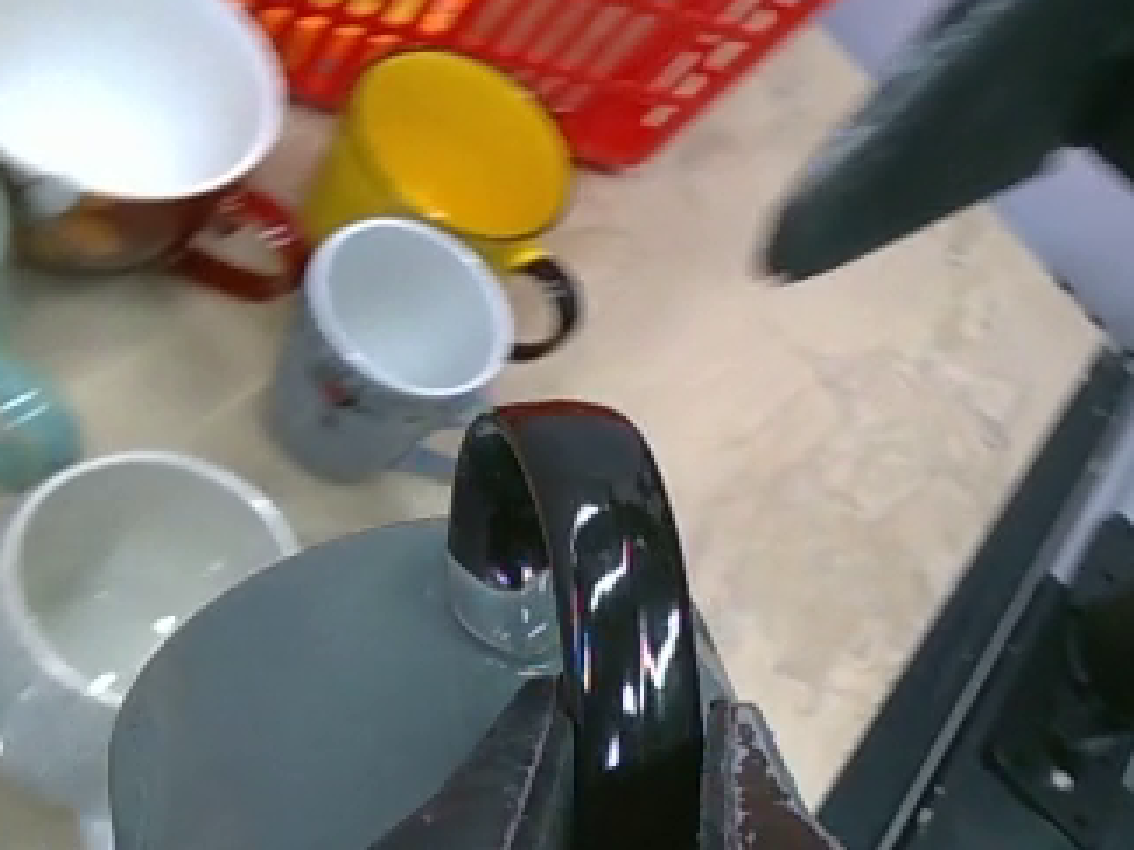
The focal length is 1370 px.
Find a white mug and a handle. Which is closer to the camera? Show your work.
White mug: pixel (421, 306), depth ≈ 48.4 cm
Handle: pixel (15, 435), depth ≈ 38.1 cm
Comparison: 38.1 < 48.4
Answer: handle
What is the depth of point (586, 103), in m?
0.607
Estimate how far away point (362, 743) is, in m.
0.149
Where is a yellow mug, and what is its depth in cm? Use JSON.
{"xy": [442, 141], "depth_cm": 51.1}
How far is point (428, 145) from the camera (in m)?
0.506
